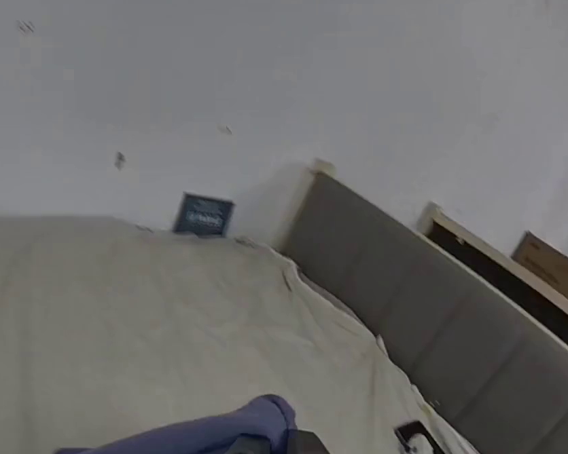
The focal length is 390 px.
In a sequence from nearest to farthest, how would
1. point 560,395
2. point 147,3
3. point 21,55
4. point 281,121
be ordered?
point 560,395, point 21,55, point 147,3, point 281,121

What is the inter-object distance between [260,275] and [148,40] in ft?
2.262

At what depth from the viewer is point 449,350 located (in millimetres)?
744

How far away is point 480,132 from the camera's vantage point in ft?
5.712

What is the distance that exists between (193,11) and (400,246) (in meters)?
0.794

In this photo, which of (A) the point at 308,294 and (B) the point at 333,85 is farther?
(B) the point at 333,85

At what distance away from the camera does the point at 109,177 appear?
3.206ft

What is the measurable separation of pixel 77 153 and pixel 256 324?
0.634 m

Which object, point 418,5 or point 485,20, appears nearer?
point 418,5

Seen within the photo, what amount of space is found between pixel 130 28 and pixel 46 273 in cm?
60.8

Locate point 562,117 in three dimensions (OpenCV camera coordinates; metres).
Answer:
(1.899, -0.804, 2.149)

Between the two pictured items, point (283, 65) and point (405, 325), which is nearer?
point (405, 325)

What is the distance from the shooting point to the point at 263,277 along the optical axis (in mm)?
1031

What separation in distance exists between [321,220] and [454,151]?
0.957 m

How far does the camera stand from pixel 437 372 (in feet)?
2.467

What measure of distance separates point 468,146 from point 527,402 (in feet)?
4.737

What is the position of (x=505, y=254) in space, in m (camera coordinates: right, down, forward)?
(1.726, 0.179, 2.681)

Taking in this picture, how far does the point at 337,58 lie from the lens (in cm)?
116.4

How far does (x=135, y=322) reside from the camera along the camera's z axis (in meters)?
0.666

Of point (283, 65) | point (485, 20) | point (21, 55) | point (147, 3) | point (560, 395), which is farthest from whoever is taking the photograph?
point (485, 20)

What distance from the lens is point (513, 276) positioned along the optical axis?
1459 mm

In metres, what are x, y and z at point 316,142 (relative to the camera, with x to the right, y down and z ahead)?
(0.109, -0.286, 1.285)

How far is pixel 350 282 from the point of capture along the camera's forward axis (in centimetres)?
100.9
